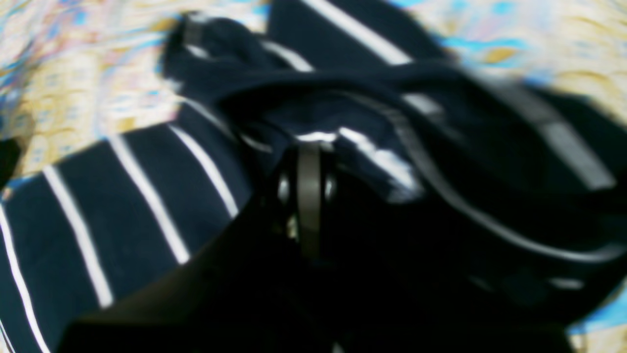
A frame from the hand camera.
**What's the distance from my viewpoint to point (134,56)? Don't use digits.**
eighteen centimetres

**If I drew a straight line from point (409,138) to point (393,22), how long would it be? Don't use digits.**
six centimetres

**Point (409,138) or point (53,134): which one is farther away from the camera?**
point (53,134)

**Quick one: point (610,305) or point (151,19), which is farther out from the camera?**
point (151,19)

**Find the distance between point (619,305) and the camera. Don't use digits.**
eleven centimetres

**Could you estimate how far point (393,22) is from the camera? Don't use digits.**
fourteen centimetres

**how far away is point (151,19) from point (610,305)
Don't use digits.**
twenty-nine centimetres

